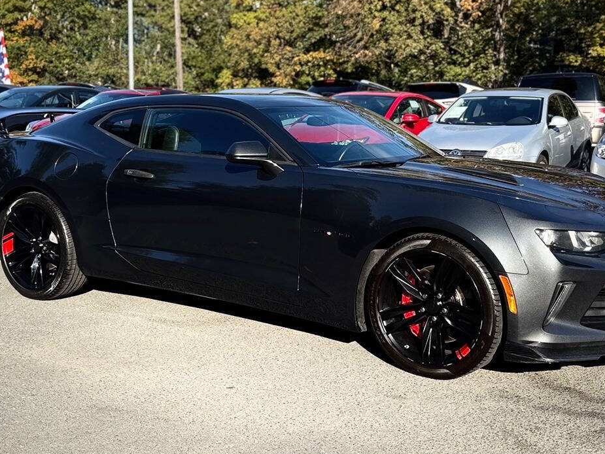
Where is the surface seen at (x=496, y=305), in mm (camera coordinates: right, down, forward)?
(983, 399, 4336)

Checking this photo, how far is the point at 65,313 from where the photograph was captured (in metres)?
5.89

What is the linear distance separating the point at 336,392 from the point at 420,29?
94.4 ft

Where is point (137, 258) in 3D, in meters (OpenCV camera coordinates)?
(-1.07, 0.20, 5.60)

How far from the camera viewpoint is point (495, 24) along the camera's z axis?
108 ft

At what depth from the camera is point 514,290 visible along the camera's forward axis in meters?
4.29

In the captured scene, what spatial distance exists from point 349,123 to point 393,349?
167 cm

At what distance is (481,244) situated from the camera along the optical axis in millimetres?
4348

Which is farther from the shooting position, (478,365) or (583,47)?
(583,47)

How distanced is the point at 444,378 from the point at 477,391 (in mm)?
204

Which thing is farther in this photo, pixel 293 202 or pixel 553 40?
pixel 553 40

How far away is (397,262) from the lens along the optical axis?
4620 mm

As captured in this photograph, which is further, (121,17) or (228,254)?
(121,17)

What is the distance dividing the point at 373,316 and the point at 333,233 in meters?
0.51

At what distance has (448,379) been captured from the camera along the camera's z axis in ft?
15.0

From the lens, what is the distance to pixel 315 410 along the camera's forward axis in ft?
13.6

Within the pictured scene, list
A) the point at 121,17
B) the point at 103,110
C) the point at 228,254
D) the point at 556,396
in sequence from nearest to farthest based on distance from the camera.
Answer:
the point at 556,396 → the point at 228,254 → the point at 103,110 → the point at 121,17

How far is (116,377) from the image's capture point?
4.62m

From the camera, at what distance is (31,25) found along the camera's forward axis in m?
56.1

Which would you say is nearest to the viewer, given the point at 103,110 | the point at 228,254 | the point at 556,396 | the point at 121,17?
the point at 556,396

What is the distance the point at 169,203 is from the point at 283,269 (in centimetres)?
95

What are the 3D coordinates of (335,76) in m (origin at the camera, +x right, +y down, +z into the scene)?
(1.43, -6.43, 36.55)

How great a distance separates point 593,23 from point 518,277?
1092 inches
